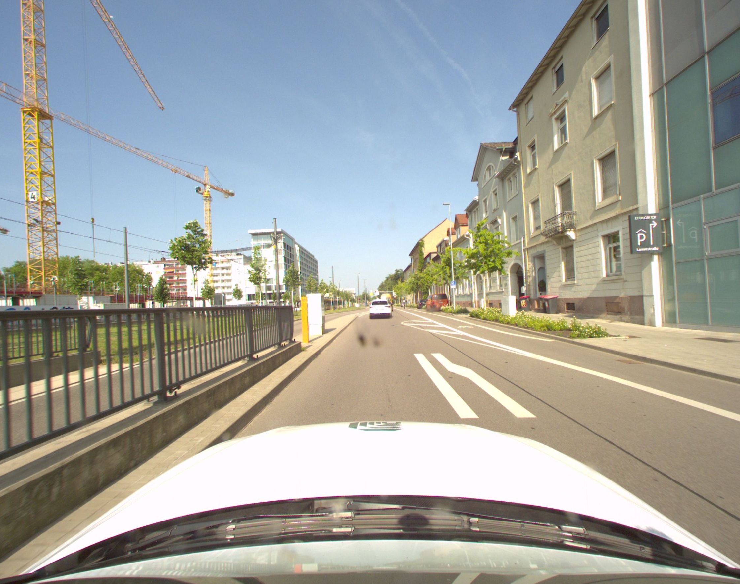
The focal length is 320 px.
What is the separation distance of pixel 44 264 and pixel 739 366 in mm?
68655

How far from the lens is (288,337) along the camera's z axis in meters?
8.51

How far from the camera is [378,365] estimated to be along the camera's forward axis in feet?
25.1

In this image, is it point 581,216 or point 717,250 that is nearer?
point 717,250

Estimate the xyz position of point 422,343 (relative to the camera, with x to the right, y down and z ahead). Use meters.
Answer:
(1.87, 1.82, 11.30)

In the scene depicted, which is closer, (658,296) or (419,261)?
(658,296)

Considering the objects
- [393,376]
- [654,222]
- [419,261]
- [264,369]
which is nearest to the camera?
[264,369]

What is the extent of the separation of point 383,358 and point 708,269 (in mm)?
11557

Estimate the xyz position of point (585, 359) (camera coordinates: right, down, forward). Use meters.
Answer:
(5.47, 1.69, 8.11)

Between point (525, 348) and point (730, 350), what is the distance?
448 centimetres

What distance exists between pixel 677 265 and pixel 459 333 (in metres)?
8.28

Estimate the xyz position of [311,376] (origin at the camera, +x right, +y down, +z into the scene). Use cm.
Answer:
(-124, 175, 666)

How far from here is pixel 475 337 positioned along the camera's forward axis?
41.3ft

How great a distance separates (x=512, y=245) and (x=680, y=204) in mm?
14082

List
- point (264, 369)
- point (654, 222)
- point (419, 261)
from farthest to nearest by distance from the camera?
point (419, 261), point (654, 222), point (264, 369)

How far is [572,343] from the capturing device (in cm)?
1055

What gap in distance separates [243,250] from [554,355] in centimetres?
2894

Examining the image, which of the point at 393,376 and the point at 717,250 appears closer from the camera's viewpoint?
the point at 393,376

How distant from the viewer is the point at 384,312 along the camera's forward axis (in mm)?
24656

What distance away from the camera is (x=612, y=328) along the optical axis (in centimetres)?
1304

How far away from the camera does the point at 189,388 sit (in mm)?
4000

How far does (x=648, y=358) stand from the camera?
24.9 ft

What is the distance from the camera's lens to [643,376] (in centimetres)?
627
